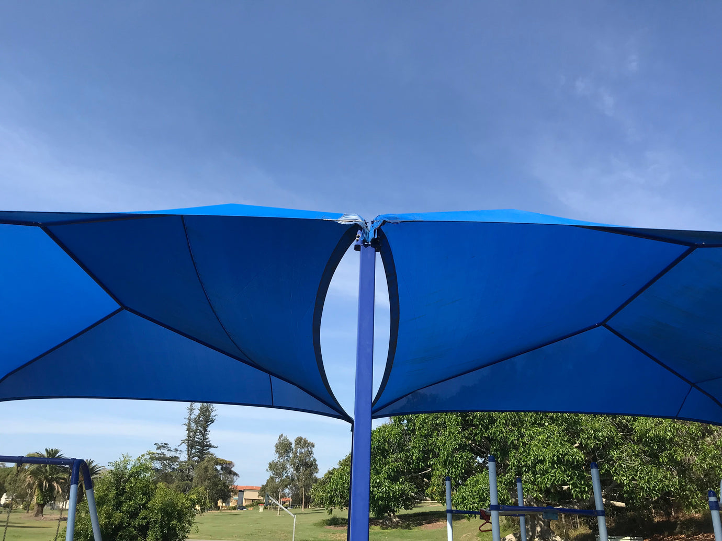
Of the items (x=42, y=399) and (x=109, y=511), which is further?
(x=109, y=511)

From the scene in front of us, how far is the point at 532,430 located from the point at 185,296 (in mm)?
13100

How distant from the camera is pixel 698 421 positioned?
228 inches

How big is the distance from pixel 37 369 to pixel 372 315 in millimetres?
4043

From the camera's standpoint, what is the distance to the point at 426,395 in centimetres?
557

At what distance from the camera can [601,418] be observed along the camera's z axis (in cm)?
1475

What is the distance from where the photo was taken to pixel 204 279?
3770mm

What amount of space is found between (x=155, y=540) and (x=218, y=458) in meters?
46.4

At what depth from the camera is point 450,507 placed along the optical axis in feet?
26.7

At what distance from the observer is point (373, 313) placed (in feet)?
11.1

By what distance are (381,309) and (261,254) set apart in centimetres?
122

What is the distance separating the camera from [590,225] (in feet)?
9.73

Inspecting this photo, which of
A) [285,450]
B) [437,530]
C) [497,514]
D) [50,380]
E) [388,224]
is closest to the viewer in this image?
[388,224]

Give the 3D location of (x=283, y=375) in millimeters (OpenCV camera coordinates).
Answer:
(-834, 1123, 5422)

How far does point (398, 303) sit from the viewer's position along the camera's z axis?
159 inches

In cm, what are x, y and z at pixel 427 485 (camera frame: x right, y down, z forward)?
(268, 872, 2042)

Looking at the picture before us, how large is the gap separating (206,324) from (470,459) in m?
14.2

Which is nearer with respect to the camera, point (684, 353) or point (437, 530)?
point (684, 353)

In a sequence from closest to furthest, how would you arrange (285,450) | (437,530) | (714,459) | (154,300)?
(154,300) → (714,459) → (437,530) → (285,450)

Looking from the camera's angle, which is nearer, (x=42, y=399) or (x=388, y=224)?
(x=388, y=224)

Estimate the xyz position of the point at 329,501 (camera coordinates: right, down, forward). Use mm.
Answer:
(-1486, 11015, 24109)

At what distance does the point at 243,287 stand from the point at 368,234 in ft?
3.58

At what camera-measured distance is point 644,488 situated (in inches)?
534
